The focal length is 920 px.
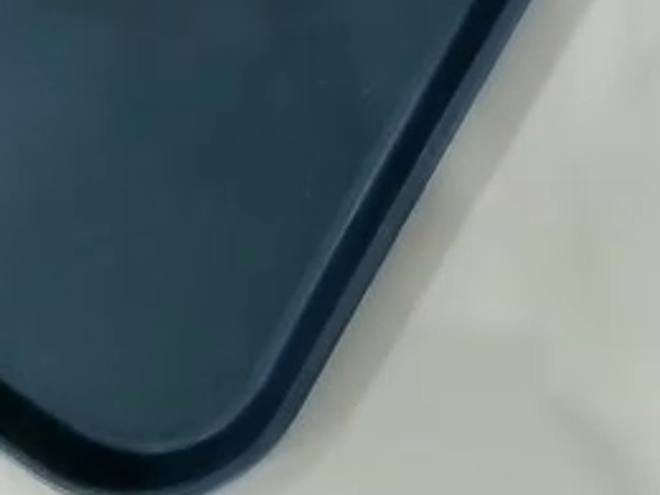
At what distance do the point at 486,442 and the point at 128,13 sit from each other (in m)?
0.16

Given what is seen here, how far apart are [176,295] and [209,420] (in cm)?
3.7

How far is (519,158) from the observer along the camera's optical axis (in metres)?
0.24

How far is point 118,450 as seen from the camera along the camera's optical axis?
26.3 cm

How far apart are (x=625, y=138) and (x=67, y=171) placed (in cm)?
15.7

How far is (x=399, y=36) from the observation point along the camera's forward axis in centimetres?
23.9

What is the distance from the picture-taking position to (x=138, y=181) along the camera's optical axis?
0.26m

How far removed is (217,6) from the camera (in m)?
0.25

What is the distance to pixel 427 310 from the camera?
24.4cm

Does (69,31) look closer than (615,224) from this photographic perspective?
No

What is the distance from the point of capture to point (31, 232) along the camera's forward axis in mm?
266

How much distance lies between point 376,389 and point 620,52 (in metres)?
0.11

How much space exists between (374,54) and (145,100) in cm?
6.6

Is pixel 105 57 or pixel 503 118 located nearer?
pixel 503 118

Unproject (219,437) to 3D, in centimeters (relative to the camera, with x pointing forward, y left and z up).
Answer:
(25.4, 3.1, -5.3)

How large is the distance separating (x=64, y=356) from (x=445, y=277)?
0.376ft

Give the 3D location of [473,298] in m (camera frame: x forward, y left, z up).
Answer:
(0.241, -0.038, -0.013)

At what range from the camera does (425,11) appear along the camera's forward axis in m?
0.24

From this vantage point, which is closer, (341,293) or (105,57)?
(341,293)

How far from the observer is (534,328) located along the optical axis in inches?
9.38

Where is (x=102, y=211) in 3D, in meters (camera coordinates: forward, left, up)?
(0.260, 0.065, 0.011)
